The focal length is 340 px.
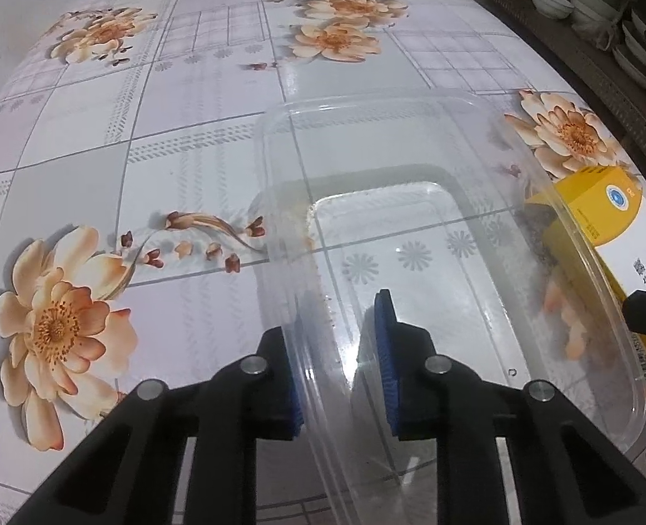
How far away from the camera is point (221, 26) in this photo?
240 mm

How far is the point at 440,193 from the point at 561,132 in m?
0.129

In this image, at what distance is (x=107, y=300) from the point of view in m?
0.132

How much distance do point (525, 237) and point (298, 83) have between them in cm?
16.6

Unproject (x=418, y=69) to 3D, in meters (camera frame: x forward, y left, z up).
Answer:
(0.214, -0.069, 0.140)

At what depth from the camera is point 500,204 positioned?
160mm

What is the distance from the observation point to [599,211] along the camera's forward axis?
12.2cm

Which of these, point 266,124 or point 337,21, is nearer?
point 266,124

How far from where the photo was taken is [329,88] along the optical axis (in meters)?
0.198

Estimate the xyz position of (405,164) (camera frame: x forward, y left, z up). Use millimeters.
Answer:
(170, -43, 51)

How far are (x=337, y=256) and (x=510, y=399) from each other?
9.3cm

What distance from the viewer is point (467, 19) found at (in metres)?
0.268

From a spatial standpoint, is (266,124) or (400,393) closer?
(400,393)

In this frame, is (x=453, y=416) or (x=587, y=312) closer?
(x=453, y=416)

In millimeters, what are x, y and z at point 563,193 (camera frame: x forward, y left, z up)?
(133, -116, 30)

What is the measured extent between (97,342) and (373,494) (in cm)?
12.6

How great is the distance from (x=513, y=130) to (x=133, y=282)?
9.35 inches

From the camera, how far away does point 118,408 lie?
0.211 feet

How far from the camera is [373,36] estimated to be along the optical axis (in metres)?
0.234

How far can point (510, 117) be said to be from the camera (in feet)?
0.635

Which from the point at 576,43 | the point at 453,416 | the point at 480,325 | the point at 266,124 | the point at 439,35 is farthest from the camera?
the point at 576,43

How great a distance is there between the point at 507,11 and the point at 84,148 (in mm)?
1058

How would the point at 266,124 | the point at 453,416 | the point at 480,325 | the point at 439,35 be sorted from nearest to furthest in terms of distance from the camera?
1. the point at 453,416
2. the point at 480,325
3. the point at 266,124
4. the point at 439,35
